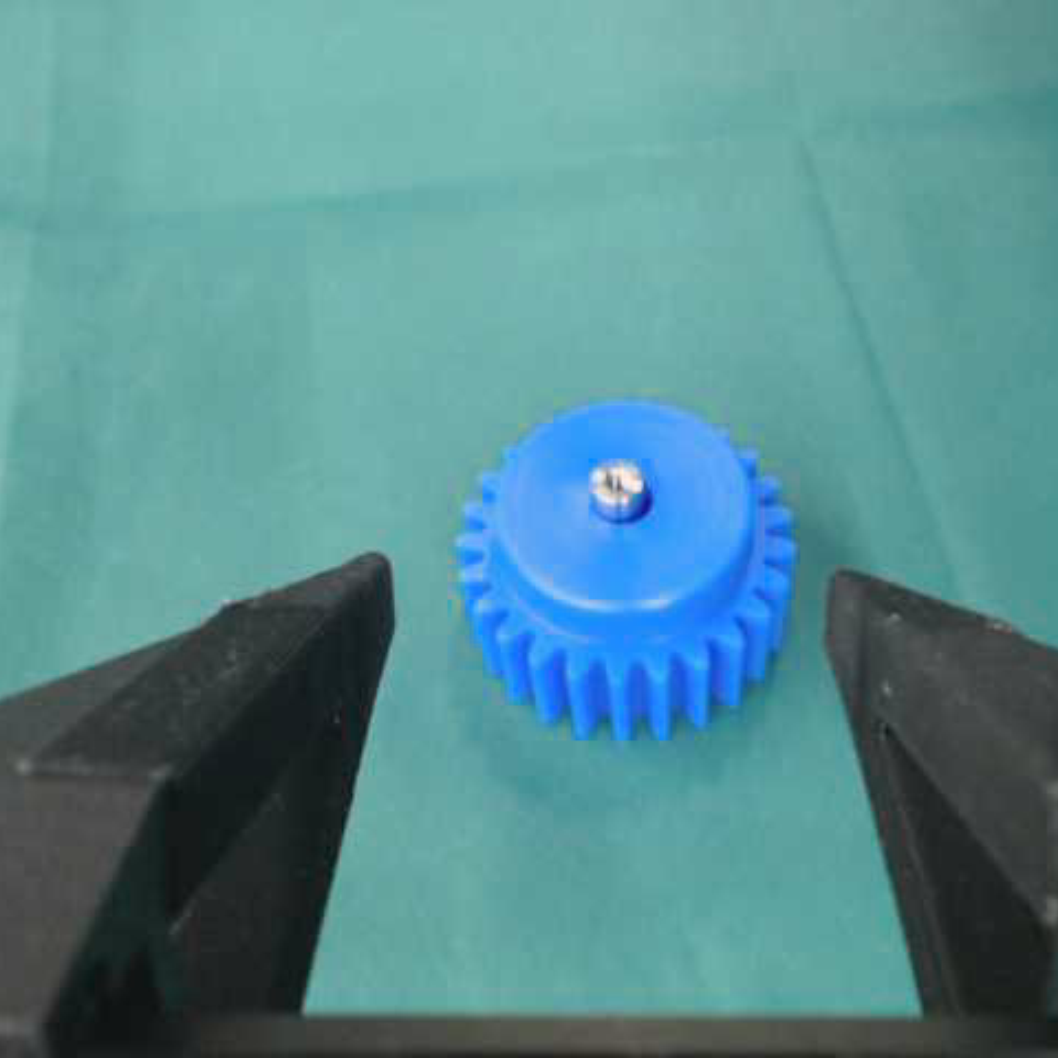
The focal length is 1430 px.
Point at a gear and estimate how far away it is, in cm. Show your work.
Location: (624, 563)
Edge pixels: (625, 402), (625, 739)
Apparent size = 739 - 402 = 337 px
Actual size ≈ 7.8 cm
Depth = focal length × actual size / apparent size = 1430 × 7.8 / 337 = 33.1 cm
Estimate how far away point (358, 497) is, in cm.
37.9
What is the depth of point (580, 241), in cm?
43.1
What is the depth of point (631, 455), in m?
0.326
